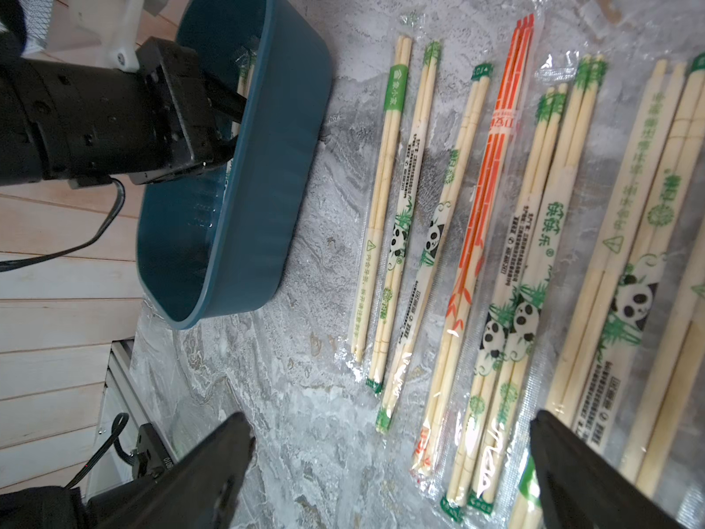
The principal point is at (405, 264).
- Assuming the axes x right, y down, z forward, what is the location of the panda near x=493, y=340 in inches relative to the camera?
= [1.9, 1.4, 5.8]
